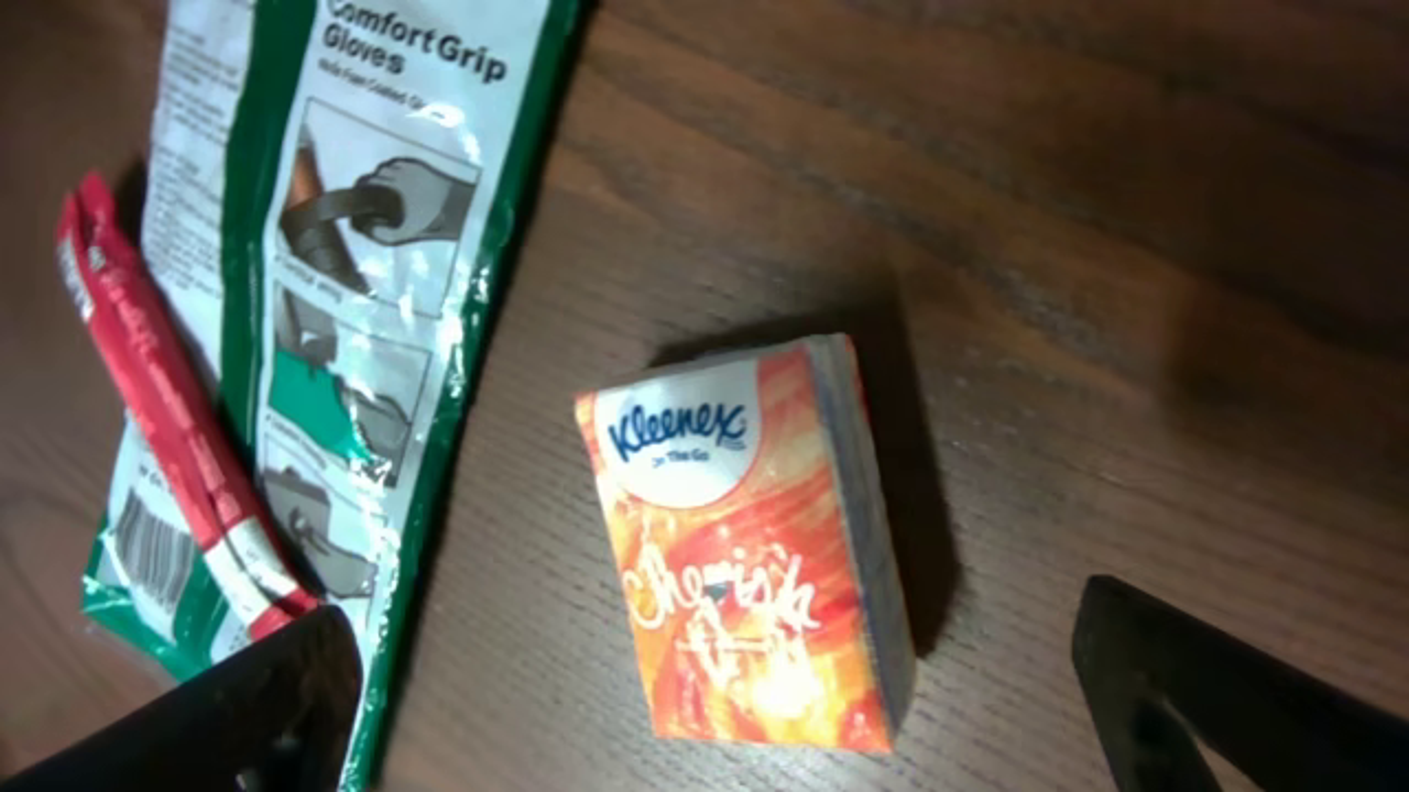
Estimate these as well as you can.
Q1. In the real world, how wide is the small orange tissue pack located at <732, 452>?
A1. about 2.1in

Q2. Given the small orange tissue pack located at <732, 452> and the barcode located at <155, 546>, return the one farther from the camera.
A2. the barcode

